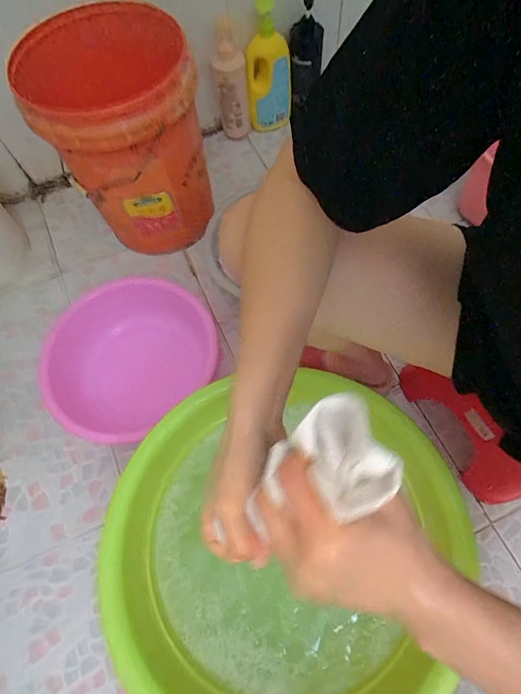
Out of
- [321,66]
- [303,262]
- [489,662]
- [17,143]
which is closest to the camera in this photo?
[489,662]

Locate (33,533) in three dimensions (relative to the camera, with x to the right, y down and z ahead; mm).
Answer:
(-418, 347, 698)

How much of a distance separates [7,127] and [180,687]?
1.067 m

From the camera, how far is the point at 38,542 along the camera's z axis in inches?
27.21

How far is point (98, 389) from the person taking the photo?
807 millimetres

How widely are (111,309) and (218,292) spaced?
23.9 centimetres

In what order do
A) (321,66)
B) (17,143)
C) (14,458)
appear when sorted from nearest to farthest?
(14,458) → (17,143) → (321,66)

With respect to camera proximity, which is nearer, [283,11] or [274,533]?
[274,533]

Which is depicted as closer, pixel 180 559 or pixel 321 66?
pixel 180 559

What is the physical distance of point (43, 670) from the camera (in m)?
0.605

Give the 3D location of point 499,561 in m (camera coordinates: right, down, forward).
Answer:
(0.415, 0.374, 0.623)

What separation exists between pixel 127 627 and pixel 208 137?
114.1cm

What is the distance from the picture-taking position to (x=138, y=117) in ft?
1.986

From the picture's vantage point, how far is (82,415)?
779 millimetres

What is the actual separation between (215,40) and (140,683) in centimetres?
118.7

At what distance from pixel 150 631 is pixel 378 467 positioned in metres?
0.477

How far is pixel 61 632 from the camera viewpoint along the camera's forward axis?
2.056 feet

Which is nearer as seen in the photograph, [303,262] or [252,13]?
[303,262]

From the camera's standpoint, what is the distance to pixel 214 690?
472 mm

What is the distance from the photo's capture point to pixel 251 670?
19.73 inches

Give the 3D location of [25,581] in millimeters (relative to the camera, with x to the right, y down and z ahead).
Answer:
(-415, 416, 665)

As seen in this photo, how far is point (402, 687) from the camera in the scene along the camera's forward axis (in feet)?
1.465

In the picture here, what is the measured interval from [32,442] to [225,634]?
20.41 inches
